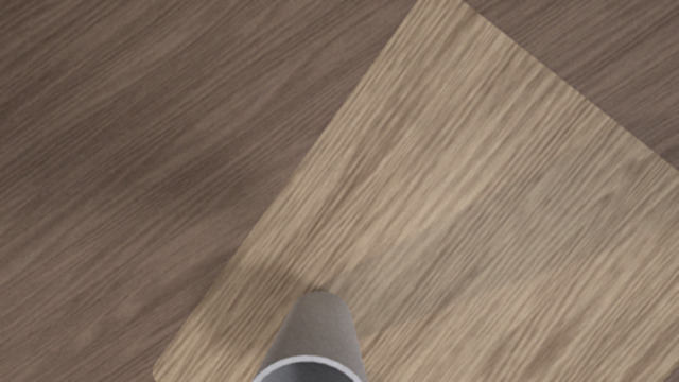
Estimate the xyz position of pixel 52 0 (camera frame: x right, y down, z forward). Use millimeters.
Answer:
(-195, -130, 322)

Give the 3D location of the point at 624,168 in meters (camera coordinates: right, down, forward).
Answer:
(0.201, -0.016, 0.334)

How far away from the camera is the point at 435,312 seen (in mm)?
354

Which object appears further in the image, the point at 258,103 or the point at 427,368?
the point at 427,368

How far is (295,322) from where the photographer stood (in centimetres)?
29.4

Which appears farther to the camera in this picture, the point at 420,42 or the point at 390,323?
the point at 390,323

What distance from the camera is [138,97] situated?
0.332 m

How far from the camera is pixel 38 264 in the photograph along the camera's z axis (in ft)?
1.158

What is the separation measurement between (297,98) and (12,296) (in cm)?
26.3

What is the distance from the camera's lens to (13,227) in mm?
349

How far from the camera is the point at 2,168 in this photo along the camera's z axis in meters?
0.341

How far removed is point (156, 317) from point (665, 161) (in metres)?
0.387

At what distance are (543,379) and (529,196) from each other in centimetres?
14.3

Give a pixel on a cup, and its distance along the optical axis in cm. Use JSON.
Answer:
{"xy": [314, 341], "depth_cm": 25.7}

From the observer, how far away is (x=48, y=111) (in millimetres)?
334

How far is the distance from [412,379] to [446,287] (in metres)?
0.078

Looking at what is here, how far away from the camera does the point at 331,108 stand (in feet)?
1.086
